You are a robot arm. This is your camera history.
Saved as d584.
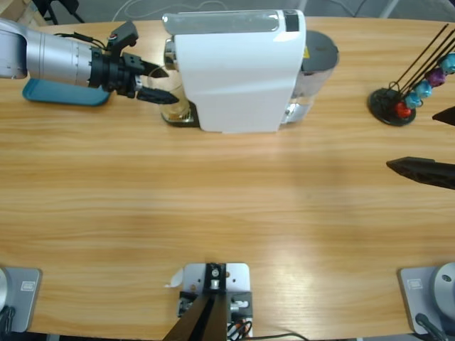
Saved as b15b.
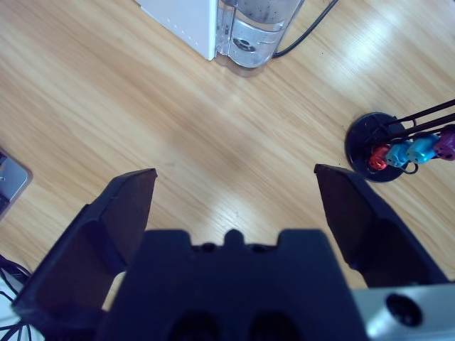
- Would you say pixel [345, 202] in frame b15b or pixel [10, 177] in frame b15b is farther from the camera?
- Checking pixel [345, 202] in frame b15b against pixel [10, 177] in frame b15b, the farther from the camera turns out to be pixel [10, 177] in frame b15b.
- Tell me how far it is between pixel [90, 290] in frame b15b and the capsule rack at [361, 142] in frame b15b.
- The segment joining pixel [90, 290] in frame b15b and the capsule rack at [361, 142] in frame b15b has a length of 36.5 centimeters.
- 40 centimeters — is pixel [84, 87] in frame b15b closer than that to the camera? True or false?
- True.
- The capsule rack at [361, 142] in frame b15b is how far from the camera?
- The distance from the camera to the capsule rack at [361, 142] in frame b15b is 32.4 centimeters.
